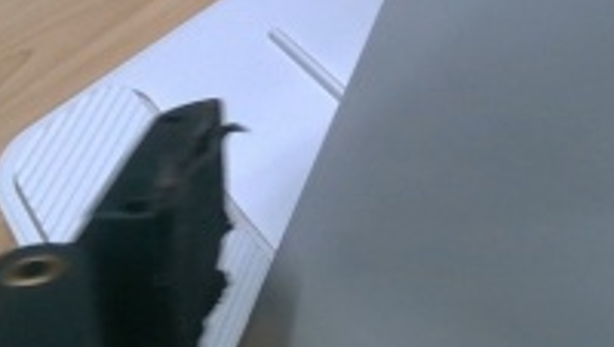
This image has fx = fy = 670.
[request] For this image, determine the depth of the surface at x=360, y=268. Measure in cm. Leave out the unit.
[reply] 8.6
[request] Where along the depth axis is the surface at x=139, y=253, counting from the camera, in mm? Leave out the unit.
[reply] 79
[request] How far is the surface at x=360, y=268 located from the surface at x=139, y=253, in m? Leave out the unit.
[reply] 0.028
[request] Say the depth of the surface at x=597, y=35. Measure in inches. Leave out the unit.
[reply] 2.4
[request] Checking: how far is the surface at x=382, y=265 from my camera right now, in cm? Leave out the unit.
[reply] 8.4
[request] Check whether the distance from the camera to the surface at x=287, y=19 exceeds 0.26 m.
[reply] no
